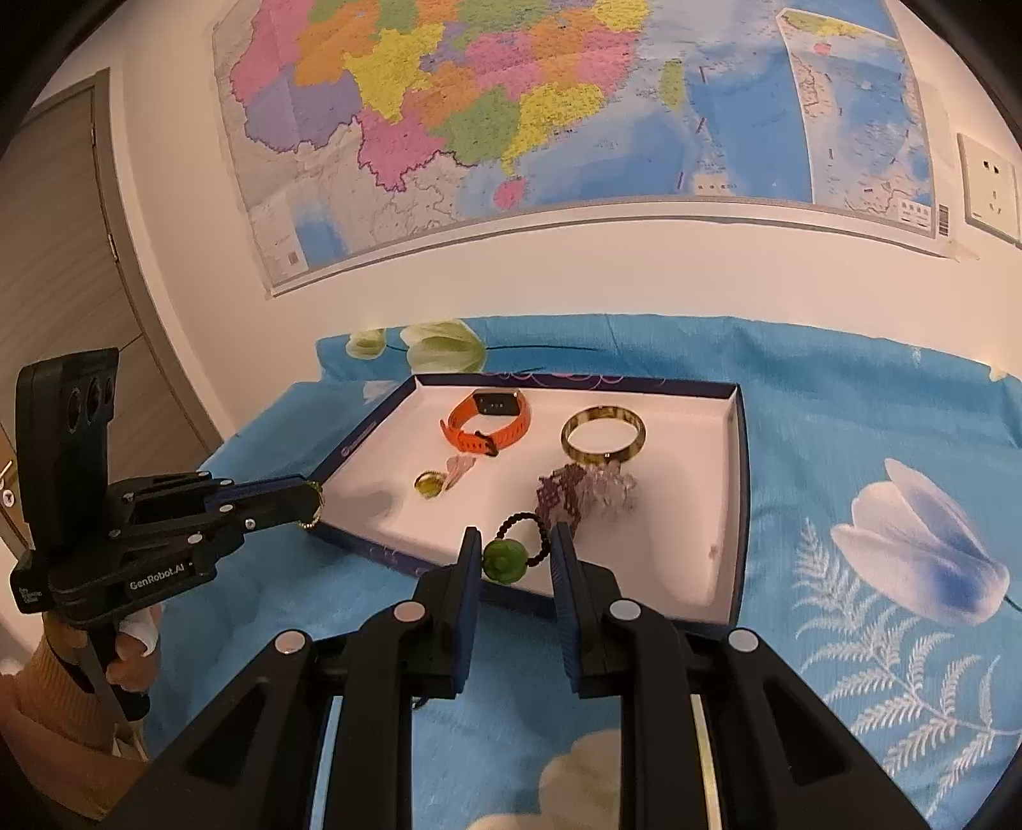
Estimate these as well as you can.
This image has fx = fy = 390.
Scanning upward from the bottom edge of the image, which of the map or the orange watch do you hit last?
1. the orange watch
2. the map
-> 2
With pixel rows counted downward from the top edge, which has the smaller row number, the map or the orange watch?
1. the map
2. the orange watch
-> 1
